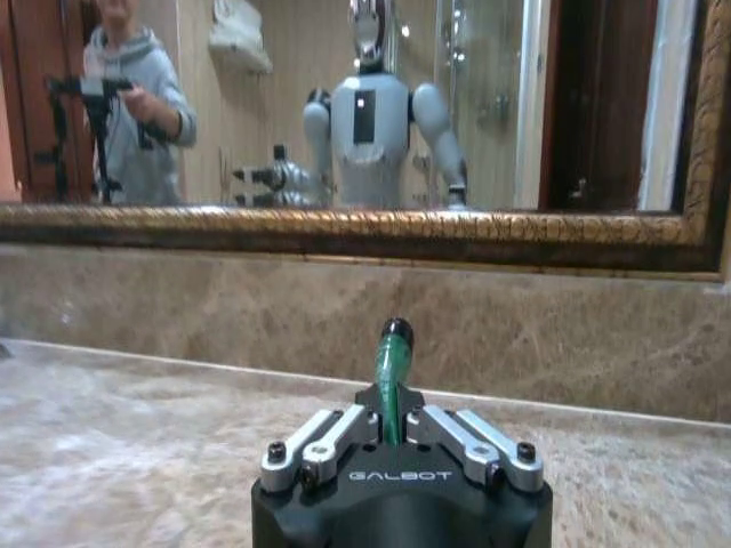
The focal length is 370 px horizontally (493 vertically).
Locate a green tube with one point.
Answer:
(394, 362)

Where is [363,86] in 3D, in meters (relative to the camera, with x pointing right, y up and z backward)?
(-0.021, 0.484, -1.207)

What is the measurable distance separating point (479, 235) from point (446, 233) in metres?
0.04

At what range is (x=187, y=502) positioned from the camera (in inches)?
12.49

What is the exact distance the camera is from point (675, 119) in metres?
0.40

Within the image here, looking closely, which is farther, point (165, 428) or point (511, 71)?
point (511, 71)

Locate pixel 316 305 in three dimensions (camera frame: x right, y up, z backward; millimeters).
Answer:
(-72, -21, -507)

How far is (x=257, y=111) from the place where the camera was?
255.8 cm

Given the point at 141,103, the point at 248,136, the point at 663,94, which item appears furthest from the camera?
the point at 248,136

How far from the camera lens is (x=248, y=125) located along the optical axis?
2.47 meters

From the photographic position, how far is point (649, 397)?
43.1 centimetres

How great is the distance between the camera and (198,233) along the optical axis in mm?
528

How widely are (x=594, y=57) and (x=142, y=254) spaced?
1361 mm

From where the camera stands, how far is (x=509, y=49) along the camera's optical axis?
2052 mm

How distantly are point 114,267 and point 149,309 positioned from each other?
0.08m

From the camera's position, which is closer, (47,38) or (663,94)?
(663,94)

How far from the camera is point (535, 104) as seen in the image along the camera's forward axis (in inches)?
66.24

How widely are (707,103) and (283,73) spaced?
8.741 ft
